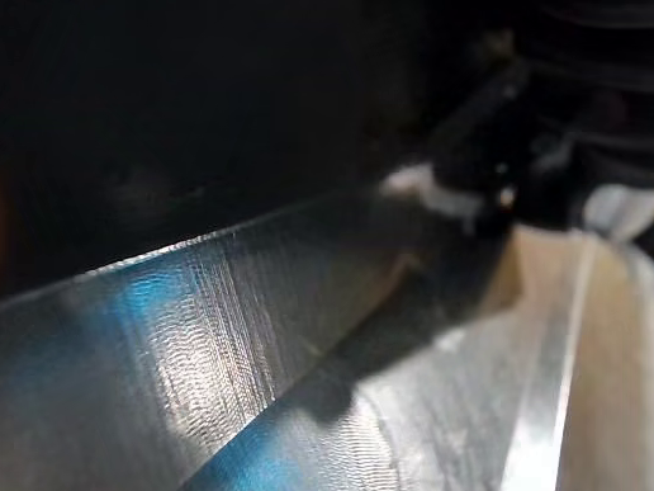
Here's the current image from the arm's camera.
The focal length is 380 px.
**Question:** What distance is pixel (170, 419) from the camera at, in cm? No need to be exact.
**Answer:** around 8 cm

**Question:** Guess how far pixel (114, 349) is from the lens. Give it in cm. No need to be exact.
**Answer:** around 8 cm

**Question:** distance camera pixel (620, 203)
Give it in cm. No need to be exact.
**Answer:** around 16 cm

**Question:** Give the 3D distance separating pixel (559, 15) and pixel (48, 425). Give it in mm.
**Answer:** around 157 mm

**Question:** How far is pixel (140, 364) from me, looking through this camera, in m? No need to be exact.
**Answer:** around 0.08 m

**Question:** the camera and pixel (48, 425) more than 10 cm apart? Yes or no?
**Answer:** no

